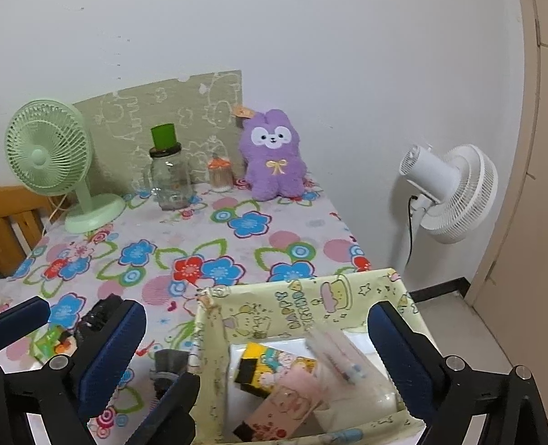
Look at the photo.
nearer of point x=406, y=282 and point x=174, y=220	Point x=174, y=220
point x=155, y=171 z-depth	55cm
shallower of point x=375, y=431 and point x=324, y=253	Point x=375, y=431
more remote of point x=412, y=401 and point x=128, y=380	Point x=128, y=380
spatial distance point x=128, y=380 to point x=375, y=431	27cm
